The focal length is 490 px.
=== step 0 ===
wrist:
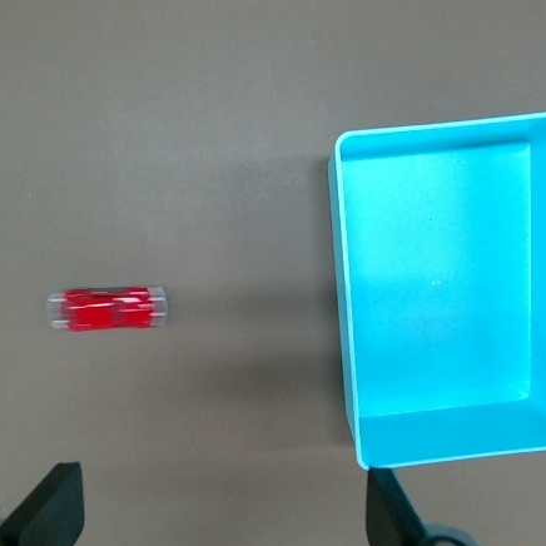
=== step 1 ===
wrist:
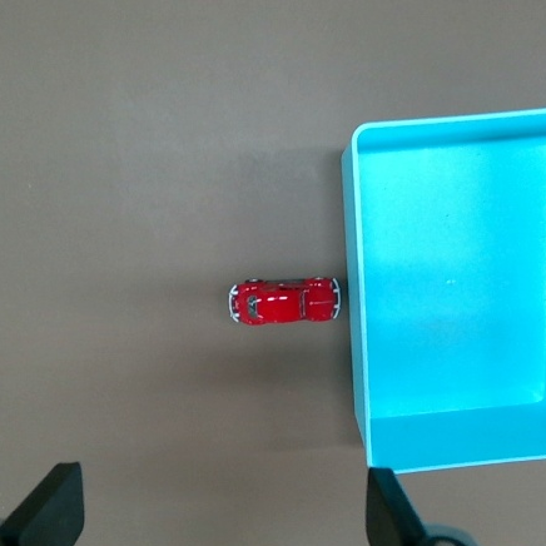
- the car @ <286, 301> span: 0.11m.
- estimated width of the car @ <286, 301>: 0.04m.
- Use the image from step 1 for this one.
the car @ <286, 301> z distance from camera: 0.49m.
